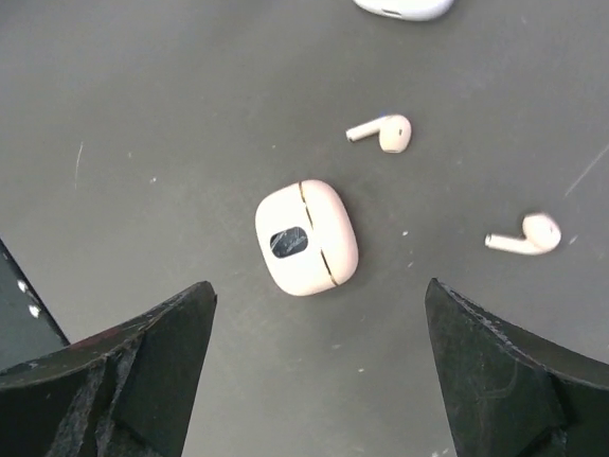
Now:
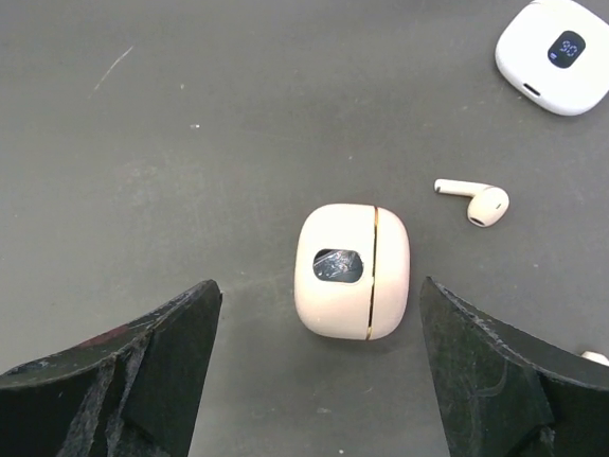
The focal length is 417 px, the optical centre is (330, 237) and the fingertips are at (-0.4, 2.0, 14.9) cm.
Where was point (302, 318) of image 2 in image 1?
[282, 289]
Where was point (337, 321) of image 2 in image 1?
[306, 282]
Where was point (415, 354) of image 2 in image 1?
[387, 278]
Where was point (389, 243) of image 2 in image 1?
[319, 208]
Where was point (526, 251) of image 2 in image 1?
[446, 154]
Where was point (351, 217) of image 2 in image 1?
[283, 201]
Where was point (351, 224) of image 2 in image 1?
[285, 206]
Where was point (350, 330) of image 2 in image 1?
[319, 284]
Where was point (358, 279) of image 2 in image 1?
[307, 245]
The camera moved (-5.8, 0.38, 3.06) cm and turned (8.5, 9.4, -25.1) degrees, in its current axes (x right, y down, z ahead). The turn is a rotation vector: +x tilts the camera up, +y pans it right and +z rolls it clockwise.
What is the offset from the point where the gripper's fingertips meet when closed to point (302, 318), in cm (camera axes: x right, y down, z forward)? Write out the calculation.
In image 1: (282, 289)
Lens distortion: small
Corrected for the turn = (282, 289) rotated by (-8.5, -9.4, 25.1) degrees = (178, 312)
Disparity in x = 178 − 302 = -124 px
Pixels from centre = 178 − 330 = -152 px
Depth = (focal length × move right − pixels from centre × move ahead) ÷ disparity = (417 × (-5.8) − (-152) × 3.06) ÷ (-124) = (-2418.6 − (-465.12)) ÷ (-124) = -1953.48 ÷ (-124) = 15.8 cm
Right of the camera = (x − centre x) × depth ÷ focal length = (302 − 330) × 15.8 ÷ 417 = -1.1 cm
Down from the camera = (y − centre y) × depth ÷ focal length = (318 − 237) × 15.8 ÷ 417 = 3.1 cm
Offset = (right, down, depth) − fingertips = (-1.1, 3.1, 15.8) − (-0.4, 2.0, 14.9) = (-0.7, 1.1, 0.9) cm
Between the fingers? maybe
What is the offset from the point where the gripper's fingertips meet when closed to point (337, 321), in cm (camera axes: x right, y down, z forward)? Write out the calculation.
In image 1: (306, 282)
Lens distortion: small
Corrected for the turn = (306, 282) rotated by (-8.5, -9.4, 25.1) degrees = (205, 316)
Disparity in x = 205 − 337 = -132 px
Pixels from centre = 205 − 330 = -125 px
Depth = (focal length × move right − pixels from centre × move ahead) ÷ disparity = (417 × (-5.8) − (-125) × 3.06) ÷ (-132) = (-2418.6 − (-382.5)) ÷ (-132) = -2036.1 ÷ (-132) = 15.4 cm
Right of the camera = (x − centre x) × depth ÷ focal length = (337 − 330) × 15.4 ÷ 417 = 0.3 cm
Down from the camera = (y − centre y) × depth ÷ focal length = (321 − 237) × 15.4 ÷ 417 = 3.1 cm
Offset = (right, down, depth) − fingertips = (0.3, 3.1, 15.4) − (-0.4, 2.0, 14.9) = (0.7, 1.1, 0.5) cm
Between the fingers? maybe
